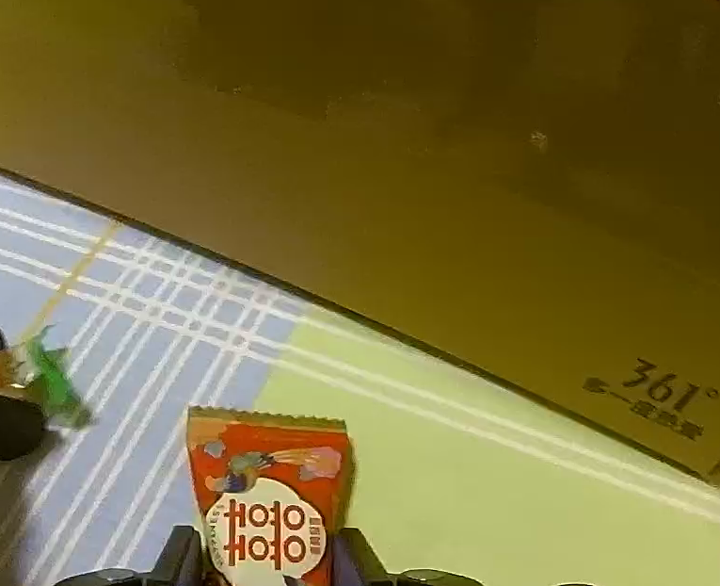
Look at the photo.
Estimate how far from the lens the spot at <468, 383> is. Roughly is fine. Around 21 cm.
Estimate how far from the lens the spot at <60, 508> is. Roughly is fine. Around 17 cm.
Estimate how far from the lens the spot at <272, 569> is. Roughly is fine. Around 13 cm.
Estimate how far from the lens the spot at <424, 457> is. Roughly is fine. Around 19 cm.
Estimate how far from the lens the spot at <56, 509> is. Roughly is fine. Around 17 cm.
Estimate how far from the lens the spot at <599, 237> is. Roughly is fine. Around 15 cm.
